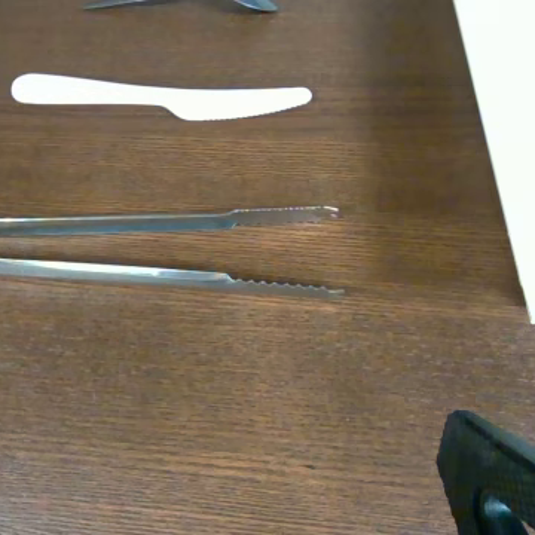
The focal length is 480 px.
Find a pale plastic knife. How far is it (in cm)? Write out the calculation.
Pixel: (199, 104)
Edges: (12, 91), (297, 106)
Apparent span = √((297 − 12)² + (106 − 91)²) = 285 px
Real span ≈ 17.1 cm
Depth = focal length × real span ÷ apparent span = 480 × 17.1 ÷ 285 = 28.8 cm
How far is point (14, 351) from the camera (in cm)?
21.4
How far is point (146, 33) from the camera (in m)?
0.30
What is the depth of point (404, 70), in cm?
26.5
